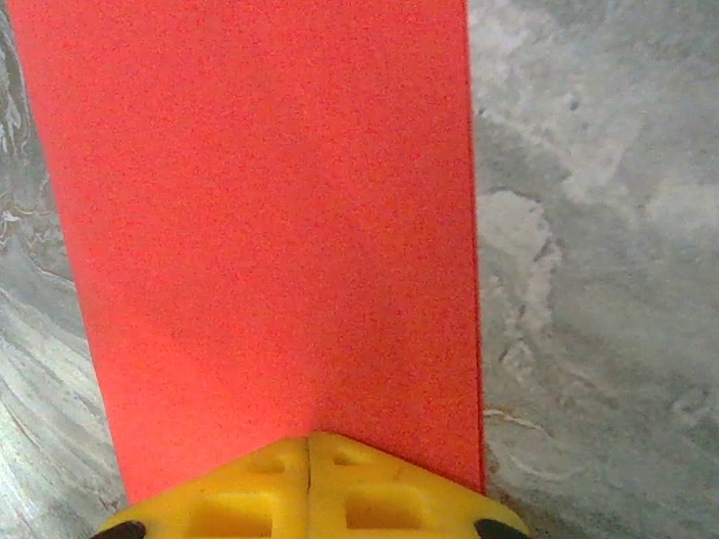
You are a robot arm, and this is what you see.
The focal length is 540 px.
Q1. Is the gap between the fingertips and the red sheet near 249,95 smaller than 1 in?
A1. No.

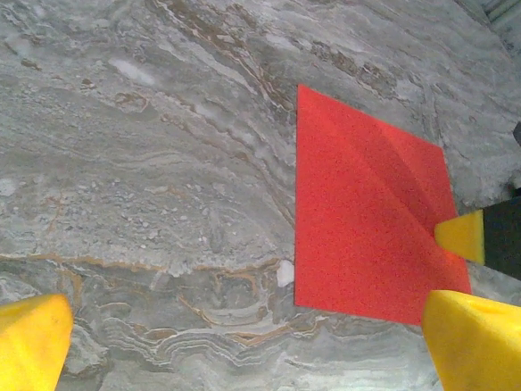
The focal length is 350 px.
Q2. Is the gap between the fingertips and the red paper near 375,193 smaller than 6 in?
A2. No.

